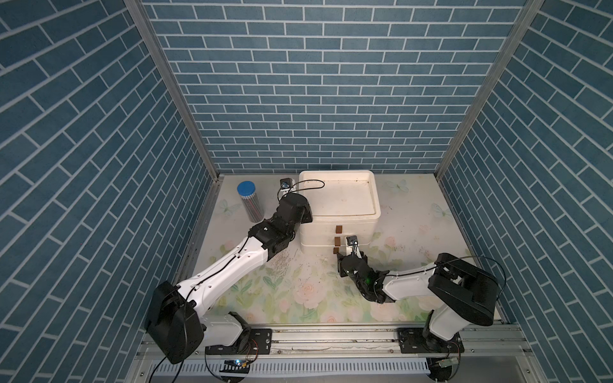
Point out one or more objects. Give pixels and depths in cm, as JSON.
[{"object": "blue-lid clear straw canister", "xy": [246, 189], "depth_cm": 90.3}]
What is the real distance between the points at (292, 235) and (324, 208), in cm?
20.5
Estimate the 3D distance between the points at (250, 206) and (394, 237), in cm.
61.8
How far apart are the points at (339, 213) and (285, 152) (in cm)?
52.9
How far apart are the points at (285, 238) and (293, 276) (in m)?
0.377
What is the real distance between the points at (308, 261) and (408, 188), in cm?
63.1
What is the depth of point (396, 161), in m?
1.219
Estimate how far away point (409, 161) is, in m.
1.222
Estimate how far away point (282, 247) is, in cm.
57.5
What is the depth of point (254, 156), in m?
1.190
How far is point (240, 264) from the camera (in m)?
0.493
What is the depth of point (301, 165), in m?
1.236
